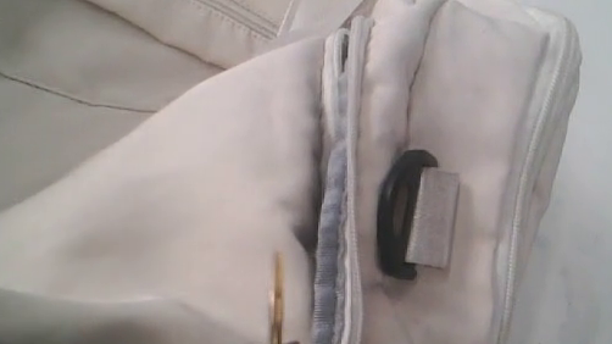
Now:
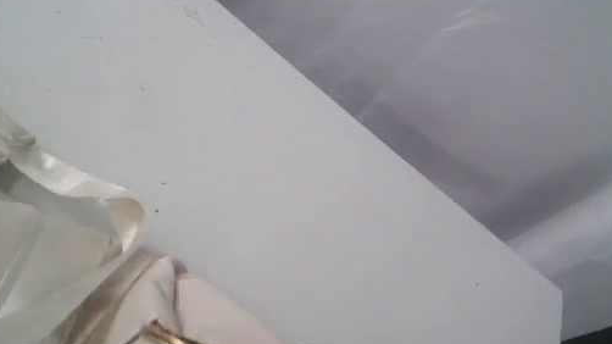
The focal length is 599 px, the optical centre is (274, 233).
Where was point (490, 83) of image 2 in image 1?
out of view
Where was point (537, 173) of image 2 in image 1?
out of view
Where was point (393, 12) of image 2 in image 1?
out of view
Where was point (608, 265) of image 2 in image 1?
out of view
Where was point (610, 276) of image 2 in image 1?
out of view
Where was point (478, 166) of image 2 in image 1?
out of view
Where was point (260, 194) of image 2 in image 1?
out of view
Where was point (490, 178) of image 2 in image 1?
out of view
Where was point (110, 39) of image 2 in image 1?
out of view
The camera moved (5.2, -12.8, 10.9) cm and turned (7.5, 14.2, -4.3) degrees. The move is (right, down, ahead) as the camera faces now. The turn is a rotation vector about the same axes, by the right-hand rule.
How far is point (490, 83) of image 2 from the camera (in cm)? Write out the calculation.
Match in image 1: out of view, so can't triangulate
Depth by eye ≈ 48.7 cm
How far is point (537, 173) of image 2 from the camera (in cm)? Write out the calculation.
Match in image 1: out of view, so can't triangulate
Depth by eye ≈ 53.4 cm
